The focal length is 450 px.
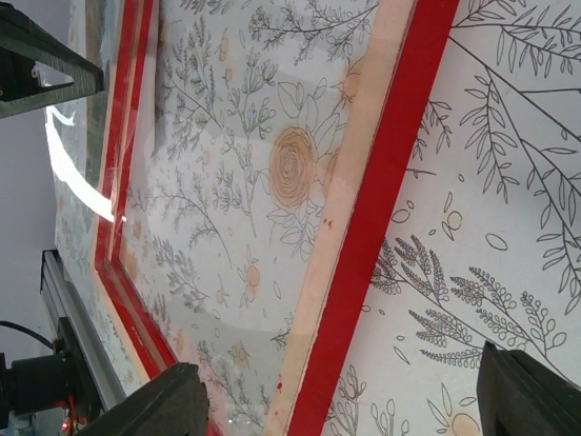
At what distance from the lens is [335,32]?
0.640ft

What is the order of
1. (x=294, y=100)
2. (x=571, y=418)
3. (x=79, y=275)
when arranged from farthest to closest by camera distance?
(x=79, y=275)
(x=294, y=100)
(x=571, y=418)

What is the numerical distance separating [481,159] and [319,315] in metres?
0.082

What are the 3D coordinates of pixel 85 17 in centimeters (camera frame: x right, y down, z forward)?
(-25.5, -25.2, 59.5)

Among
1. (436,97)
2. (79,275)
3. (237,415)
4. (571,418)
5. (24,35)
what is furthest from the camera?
(79,275)

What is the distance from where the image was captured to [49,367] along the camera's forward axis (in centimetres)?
55.1

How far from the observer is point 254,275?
0.248 meters

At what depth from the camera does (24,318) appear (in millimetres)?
836

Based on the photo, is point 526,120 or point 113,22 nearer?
point 526,120

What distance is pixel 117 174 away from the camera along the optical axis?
1.429ft

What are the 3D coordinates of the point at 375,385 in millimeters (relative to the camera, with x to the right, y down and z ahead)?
(33, 65, 172)

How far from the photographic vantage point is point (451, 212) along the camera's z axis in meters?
0.145

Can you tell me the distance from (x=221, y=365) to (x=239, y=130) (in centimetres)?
14.1

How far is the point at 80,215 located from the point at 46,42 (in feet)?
1.051

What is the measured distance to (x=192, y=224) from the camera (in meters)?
0.315

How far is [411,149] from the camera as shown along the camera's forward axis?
0.158 m

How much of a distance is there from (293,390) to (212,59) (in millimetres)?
209

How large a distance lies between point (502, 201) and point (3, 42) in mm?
319

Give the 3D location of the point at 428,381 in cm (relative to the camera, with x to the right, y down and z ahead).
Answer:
(4.8, 5.7, 15.1)

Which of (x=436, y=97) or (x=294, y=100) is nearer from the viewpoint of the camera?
(x=436, y=97)

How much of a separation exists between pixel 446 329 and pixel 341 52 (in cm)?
12.1

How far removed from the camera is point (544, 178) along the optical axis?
0.393ft
